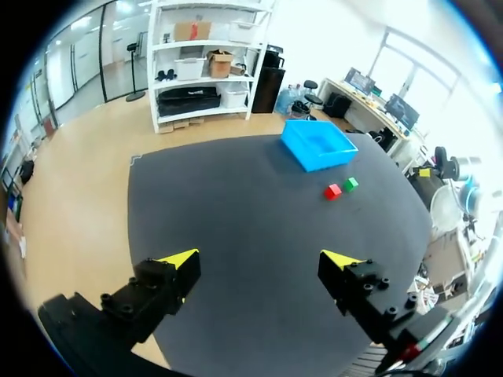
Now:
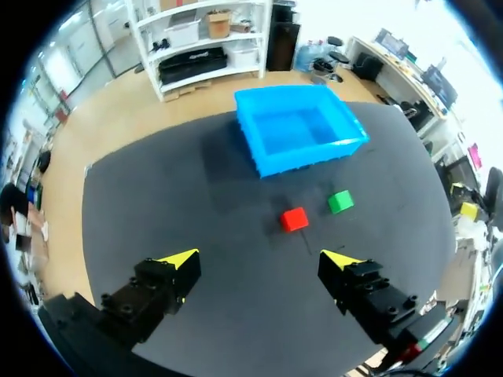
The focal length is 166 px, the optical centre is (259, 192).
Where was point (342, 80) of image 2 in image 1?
[315, 119]
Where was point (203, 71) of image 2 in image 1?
[199, 108]
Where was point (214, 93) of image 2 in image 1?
[207, 129]
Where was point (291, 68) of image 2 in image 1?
[273, 110]
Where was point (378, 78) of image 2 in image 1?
[346, 115]
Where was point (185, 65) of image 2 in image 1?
[183, 100]
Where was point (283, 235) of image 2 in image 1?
[329, 201]
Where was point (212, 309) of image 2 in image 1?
[306, 252]
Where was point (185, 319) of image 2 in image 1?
[286, 269]
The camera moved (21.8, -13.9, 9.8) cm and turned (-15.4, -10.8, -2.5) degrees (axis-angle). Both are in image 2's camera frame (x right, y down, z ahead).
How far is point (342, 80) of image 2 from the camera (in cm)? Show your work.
Same point in image 1: (315, 119)
Lens distortion: too large to triangulate
Estimated depth ≈ 167.8 cm
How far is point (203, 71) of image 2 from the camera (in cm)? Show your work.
Same point in image 1: (199, 108)
Lens distortion: too large to triangulate
Estimated depth ≈ 126.2 cm
